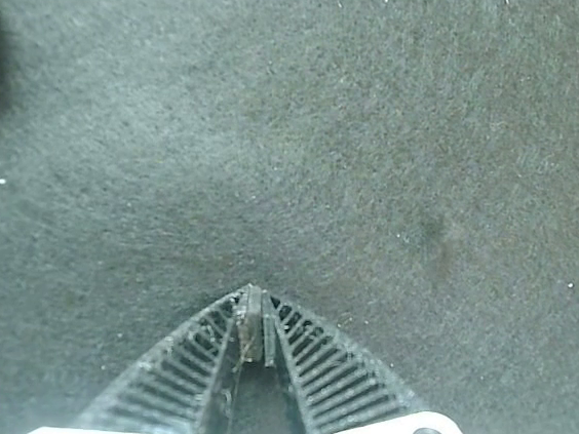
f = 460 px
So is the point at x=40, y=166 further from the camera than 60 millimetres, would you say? Yep.
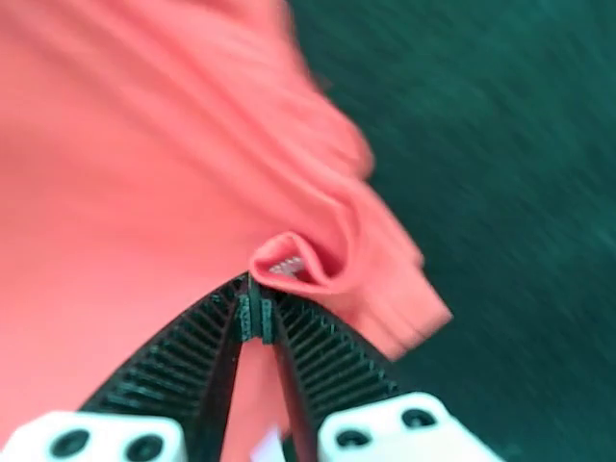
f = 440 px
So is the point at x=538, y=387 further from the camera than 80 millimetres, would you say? Yep.
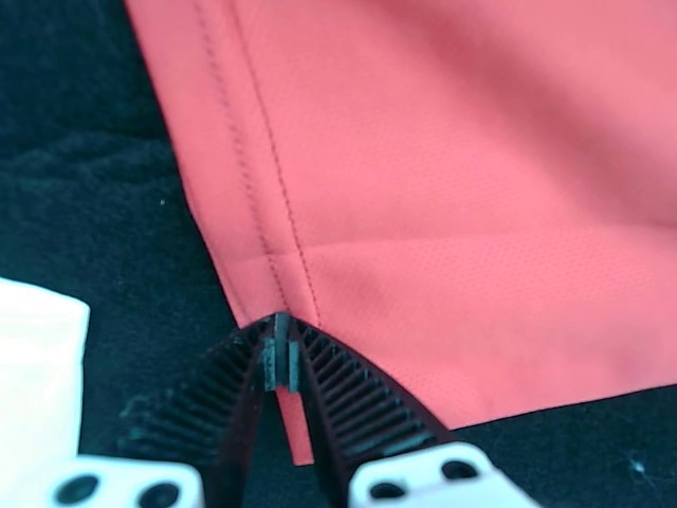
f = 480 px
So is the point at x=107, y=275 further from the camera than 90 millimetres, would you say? Yep.
